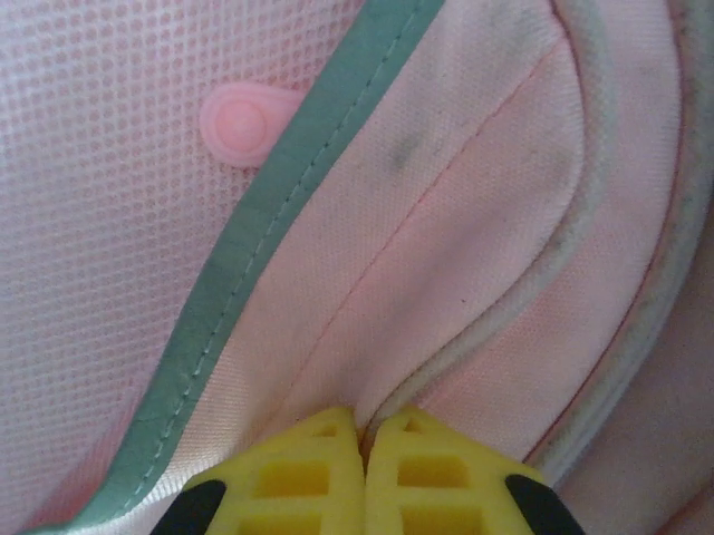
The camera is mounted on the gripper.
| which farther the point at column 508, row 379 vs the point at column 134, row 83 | the point at column 508, row 379 |
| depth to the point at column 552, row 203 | 8 centimeters |
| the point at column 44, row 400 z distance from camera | 8 centimeters |
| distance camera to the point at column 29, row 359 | 7 centimeters |
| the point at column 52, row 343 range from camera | 8 centimeters |
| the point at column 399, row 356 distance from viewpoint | 9 centimeters |
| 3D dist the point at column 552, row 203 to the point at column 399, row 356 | 4 centimeters |
